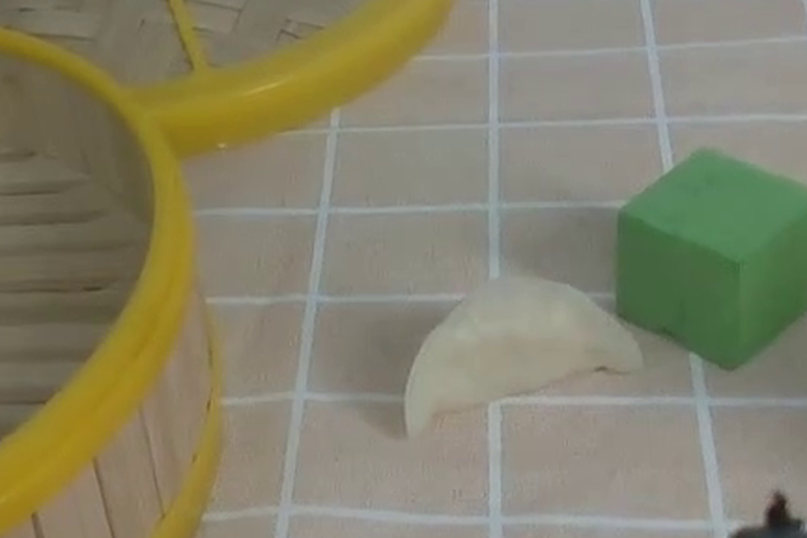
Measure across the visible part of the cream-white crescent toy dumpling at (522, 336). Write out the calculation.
Physical span ~ 5.0 cm
Edge pixels: (410, 369), (607, 312)
Span in pixels = sqrt((607 - 410)**2 + (369 - 312)**2) = 205 px
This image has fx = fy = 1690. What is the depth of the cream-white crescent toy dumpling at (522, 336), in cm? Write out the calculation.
Distance = focal length * physical span / span in pixels = 1690 * 5.0 / 205 = 41.2 cm
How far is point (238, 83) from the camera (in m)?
0.517
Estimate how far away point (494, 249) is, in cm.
46.6
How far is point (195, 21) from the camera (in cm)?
54.4
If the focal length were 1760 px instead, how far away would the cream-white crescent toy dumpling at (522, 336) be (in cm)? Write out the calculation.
Distance = focal length * physical span / span in pixels = 1760 * 5.0 / 205 = 42.9 cm
